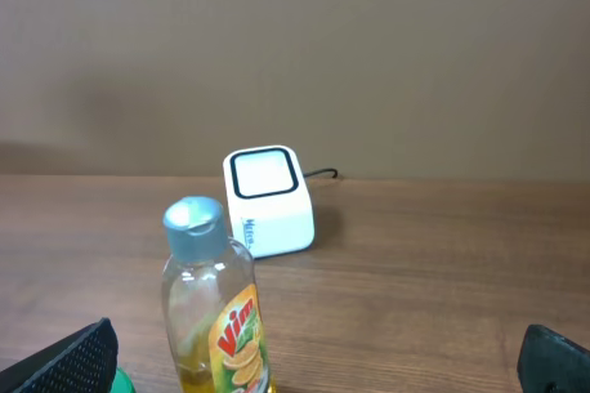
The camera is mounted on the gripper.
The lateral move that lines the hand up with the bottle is 6 cm left.
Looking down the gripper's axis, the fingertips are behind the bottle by 11 cm.
